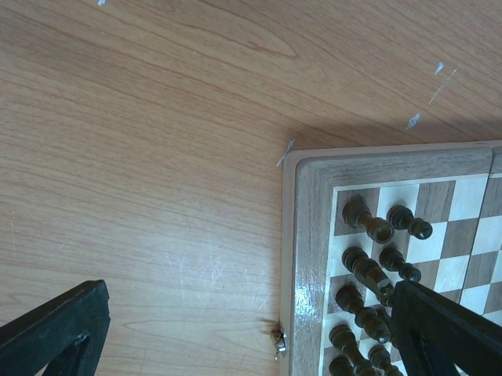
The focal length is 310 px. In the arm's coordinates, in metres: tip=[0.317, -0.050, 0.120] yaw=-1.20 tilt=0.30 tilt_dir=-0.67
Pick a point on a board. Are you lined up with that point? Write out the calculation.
Board: at (449, 183)
Going straight down, the gripper lands at: (205, 198)
Gap right in the image: about 0.161 m
Gap up in the image: about 0.005 m
Image right, in the arm's axes = (cos(yaw), sin(yaw)) = (cos(-1.20), sin(-1.20)) = (0.362, -0.932)
Image up, in the arm's axes = (-sin(yaw), cos(yaw)) = (0.932, 0.362)
Move = gap right * image right + gap up * image up = 0.161 * (0.362, -0.932) + 0.005 * (0.932, 0.362) = (0.063, -0.148) m
Target = tip + move = (0.317, -0.050) + (0.063, -0.148) = (0.380, -0.198) m
Length of the move = sqrt(0.063^2 + (-0.148)^2) = 0.161 m
Lined up (within 0.02 m)? 0.161 >= 0.02, so no
